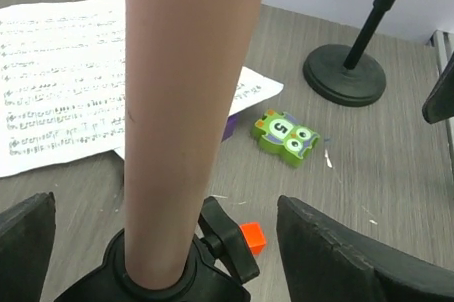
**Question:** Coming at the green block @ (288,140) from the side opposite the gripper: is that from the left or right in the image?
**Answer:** Right

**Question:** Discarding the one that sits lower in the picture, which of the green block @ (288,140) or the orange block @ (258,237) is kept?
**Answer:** The green block

